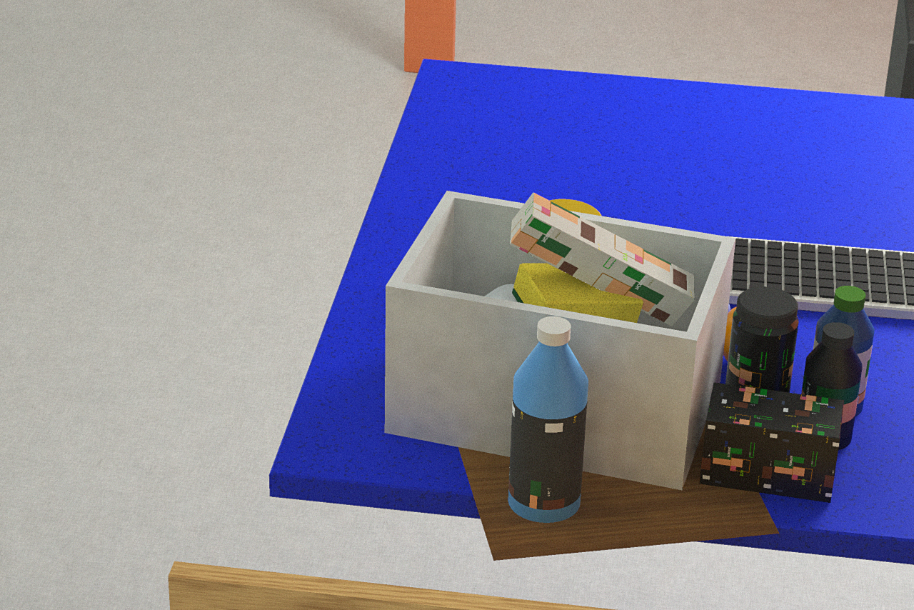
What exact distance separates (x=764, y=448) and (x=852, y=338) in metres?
0.145

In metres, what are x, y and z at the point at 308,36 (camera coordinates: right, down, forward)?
(-0.349, -0.630, 4.941)

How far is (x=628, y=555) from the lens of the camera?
3.304m

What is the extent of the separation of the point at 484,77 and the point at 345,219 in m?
1.434

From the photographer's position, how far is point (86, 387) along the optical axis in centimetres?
366.7

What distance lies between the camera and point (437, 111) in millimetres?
2704

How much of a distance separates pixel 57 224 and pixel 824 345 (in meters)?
2.406

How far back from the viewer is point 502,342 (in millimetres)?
1995

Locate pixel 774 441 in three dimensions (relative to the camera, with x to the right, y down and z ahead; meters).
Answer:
(0.299, 0.128, 1.986)

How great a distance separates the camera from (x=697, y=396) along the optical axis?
6.608 feet

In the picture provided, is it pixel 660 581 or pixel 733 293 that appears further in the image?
pixel 660 581

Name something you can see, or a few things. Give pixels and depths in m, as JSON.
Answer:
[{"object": "bottle", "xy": [548, 428], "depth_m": 1.915}, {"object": "jar", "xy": [763, 339], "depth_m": 2.032}]

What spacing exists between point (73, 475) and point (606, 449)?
64.05 inches

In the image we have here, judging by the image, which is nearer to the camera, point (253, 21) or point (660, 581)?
point (660, 581)

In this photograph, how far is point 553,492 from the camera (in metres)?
1.954

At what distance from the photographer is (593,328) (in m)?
1.958

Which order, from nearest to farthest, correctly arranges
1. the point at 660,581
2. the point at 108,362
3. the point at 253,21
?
1. the point at 660,581
2. the point at 108,362
3. the point at 253,21

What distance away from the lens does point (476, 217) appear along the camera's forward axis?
84.92 inches
